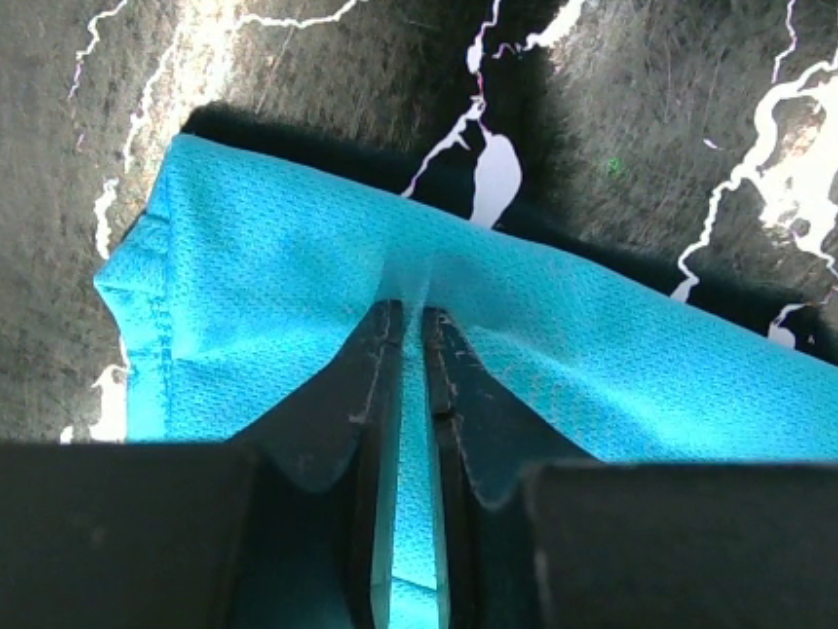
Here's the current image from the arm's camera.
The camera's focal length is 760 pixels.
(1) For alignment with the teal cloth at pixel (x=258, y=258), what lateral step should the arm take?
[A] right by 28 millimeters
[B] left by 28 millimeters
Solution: B
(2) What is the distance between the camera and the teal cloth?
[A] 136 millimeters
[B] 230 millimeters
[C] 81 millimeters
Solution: A
